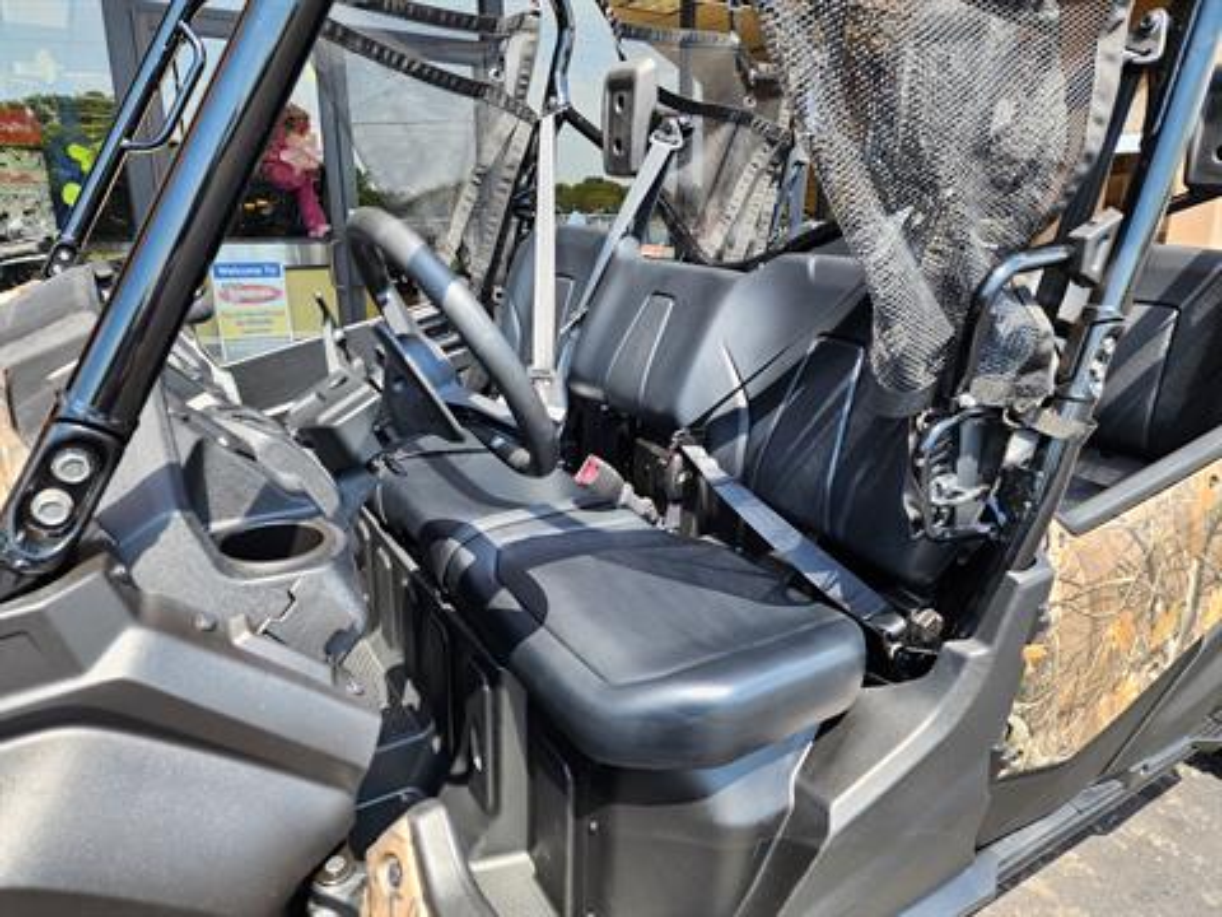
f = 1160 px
**Question:** The steering wheel near (462, 317) — real length (meters)? Answer in JSON.
**Answer:** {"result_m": 0.35}

**Question:** Quick one: is the seat belt buckle near (614, 487) under 0.07 m wide? Answer in JSON.
**Answer:** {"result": true}

**Question:** How wide is the black seat belt strap near (798, 548), so I know how far to open the claw (meters)? Answer in JSON.
**Answer:** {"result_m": 0.05}

**Question:** What depth would a depth sensor at the camera report for the steering wheel near (462, 317) (meters)? Answer in JSON.
**Answer:** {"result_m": 1.25}

